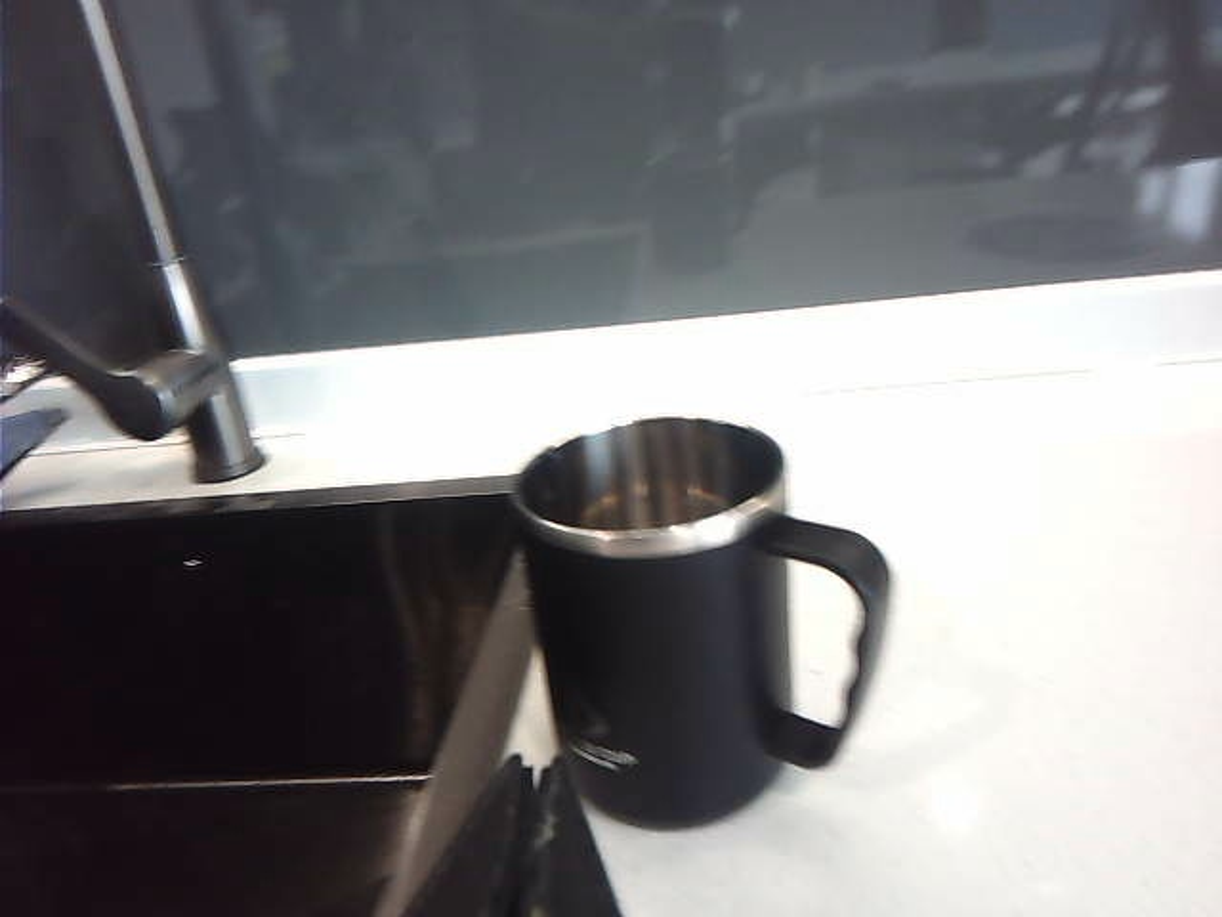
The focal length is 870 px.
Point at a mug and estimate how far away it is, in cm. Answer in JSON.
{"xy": [659, 535], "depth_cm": 22.8}
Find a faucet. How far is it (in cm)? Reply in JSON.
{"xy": [184, 386], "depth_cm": 52.9}
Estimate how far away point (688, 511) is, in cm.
30.1
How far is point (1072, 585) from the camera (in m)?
0.37
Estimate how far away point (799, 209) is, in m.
0.57
